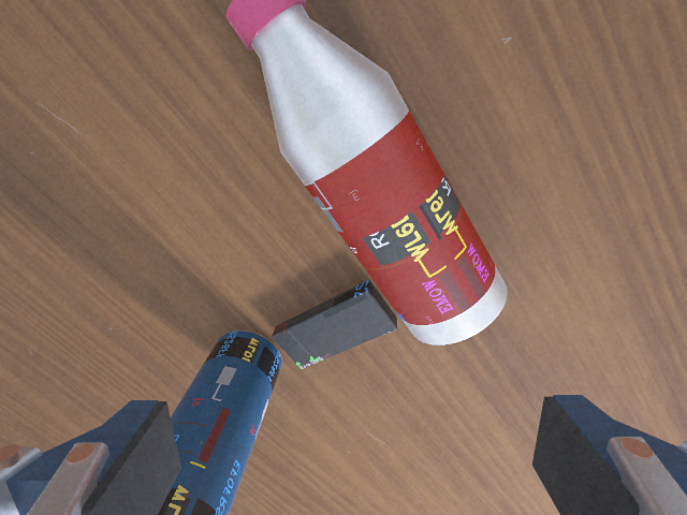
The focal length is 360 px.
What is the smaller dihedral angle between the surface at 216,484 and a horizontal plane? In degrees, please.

90

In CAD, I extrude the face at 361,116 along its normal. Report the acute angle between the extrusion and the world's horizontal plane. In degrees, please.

62

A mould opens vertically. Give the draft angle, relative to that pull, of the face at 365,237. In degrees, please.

64

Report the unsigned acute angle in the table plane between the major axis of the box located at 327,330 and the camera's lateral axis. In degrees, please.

34

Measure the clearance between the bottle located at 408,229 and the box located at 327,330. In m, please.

0.018

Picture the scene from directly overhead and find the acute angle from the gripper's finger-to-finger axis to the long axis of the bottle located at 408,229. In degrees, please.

57

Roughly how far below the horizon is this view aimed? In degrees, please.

60

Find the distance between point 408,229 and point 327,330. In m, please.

0.116

